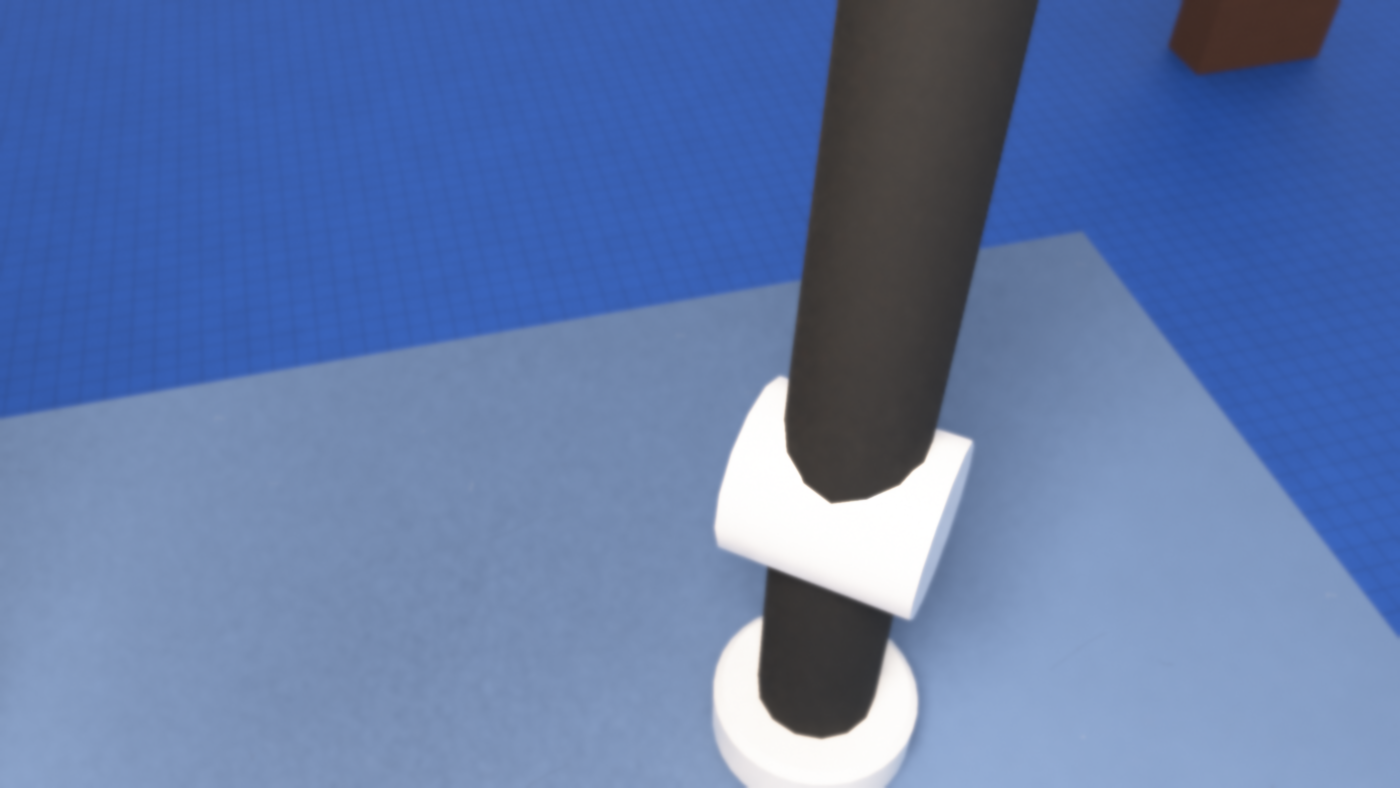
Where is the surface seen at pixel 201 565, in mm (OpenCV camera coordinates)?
(-273, 94, 694)

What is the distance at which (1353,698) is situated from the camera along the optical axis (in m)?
0.648

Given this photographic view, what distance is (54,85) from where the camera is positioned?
2433 millimetres

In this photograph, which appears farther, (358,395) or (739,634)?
(358,395)

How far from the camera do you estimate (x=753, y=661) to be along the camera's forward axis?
2.023 feet

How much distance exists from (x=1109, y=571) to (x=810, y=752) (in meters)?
0.222

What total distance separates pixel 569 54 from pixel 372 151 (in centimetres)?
47.7

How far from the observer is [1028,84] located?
2497mm

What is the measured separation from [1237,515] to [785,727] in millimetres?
316

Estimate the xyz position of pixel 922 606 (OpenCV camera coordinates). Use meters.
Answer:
(0.120, 0.114, 0.683)

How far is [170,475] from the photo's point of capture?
2.421 feet

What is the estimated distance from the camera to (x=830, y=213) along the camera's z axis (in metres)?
0.401

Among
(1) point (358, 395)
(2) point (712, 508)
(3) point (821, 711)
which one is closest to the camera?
(3) point (821, 711)

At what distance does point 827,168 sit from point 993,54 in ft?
0.211

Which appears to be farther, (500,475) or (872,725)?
(500,475)

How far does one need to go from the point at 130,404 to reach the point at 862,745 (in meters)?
0.490

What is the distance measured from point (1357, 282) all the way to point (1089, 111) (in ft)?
1.964

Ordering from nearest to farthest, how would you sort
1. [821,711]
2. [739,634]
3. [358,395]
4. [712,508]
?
1. [821,711]
2. [739,634]
3. [712,508]
4. [358,395]

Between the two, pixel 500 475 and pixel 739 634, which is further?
pixel 500 475

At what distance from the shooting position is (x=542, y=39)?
8.474 feet

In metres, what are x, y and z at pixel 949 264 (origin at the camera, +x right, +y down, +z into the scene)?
(0.079, -0.041, 0.401)

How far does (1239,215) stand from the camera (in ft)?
7.262

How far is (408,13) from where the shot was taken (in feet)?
8.680
